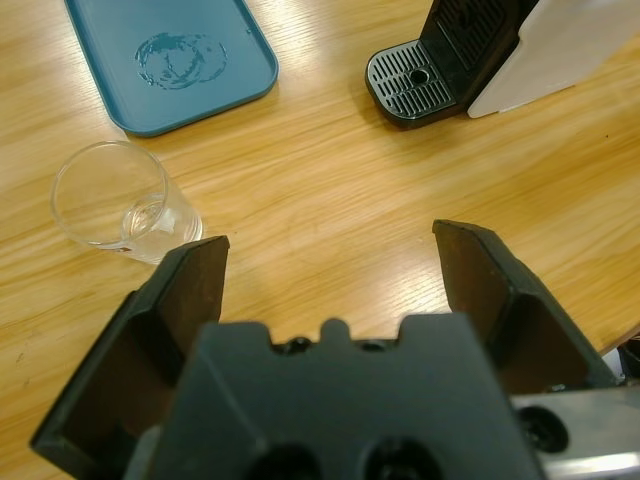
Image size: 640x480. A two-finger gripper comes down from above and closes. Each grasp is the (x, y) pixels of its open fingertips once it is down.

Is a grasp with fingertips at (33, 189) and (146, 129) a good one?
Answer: No

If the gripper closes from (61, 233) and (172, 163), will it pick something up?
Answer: Yes

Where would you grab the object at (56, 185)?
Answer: [[70, 248], [154, 150]]

